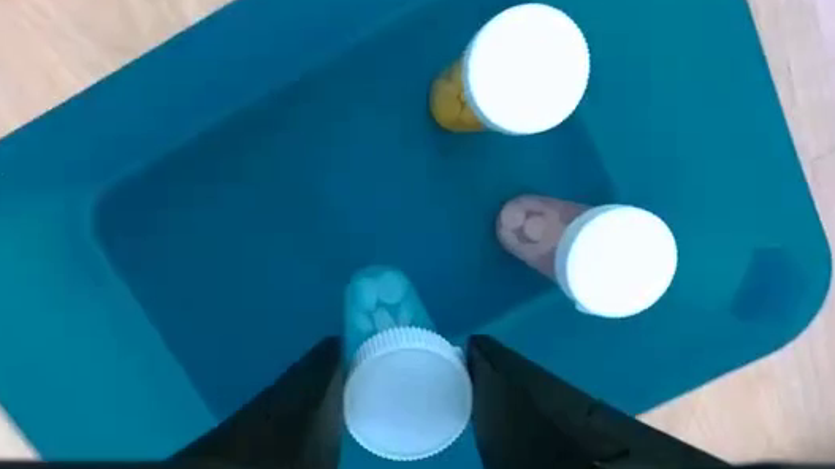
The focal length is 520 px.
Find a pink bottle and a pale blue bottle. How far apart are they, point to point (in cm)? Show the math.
Pink bottle: pixel (588, 252), depth ~ 11.6 cm
Pale blue bottle: pixel (396, 368), depth ~ 9.9 cm
Gap in the image plane ~ 5.0 cm
Depth gap = 11.6 - 9.9 = 1.7 cm
Straight-line distance = sqrt(gap in the image plane**2 + depth gap**2) = sqrt(5.0**2 + 1.7**2) = 5.3 cm
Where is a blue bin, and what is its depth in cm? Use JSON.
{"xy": [35, 281], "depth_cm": 14.2}
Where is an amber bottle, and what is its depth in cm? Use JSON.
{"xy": [509, 75], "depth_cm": 10.7}
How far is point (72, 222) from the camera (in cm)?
17.3
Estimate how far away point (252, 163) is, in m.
0.172
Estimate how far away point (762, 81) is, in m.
0.105
